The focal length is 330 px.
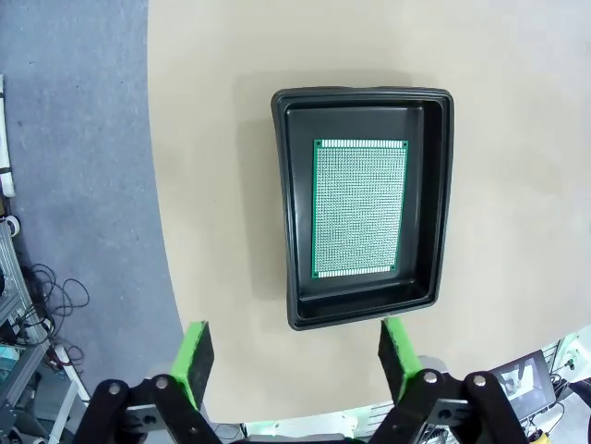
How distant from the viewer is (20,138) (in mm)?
909

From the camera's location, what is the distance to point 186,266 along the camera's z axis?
0.889 feet

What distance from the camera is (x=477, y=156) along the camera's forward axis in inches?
10.88

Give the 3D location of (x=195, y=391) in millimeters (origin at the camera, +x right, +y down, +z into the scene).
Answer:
(-41, 67, 120)

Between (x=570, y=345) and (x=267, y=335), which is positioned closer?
(x=267, y=335)

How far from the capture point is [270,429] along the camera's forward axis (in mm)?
521

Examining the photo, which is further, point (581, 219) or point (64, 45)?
point (64, 45)

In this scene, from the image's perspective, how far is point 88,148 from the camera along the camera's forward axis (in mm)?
981

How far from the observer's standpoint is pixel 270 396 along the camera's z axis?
34.1 cm

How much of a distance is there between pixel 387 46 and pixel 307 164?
115 millimetres

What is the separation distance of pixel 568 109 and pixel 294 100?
0.327m

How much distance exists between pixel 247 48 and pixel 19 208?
4.359 feet

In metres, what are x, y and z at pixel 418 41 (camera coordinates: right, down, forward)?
(0.101, -0.152, 0.231)

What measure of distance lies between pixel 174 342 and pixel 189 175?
4.188 ft

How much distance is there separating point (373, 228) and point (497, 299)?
0.684 feet

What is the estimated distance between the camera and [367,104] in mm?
239

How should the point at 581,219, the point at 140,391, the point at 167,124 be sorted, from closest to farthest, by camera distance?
the point at 140,391 → the point at 167,124 → the point at 581,219

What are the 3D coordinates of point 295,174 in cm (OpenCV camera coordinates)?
(0.0, -4.0, 25.5)

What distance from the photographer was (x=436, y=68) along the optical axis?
242mm

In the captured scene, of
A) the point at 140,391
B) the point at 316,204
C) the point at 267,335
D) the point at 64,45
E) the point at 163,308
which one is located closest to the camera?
the point at 140,391

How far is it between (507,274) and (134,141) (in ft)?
3.574

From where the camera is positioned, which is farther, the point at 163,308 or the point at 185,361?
the point at 163,308

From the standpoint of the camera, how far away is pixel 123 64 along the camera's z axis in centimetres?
89.7
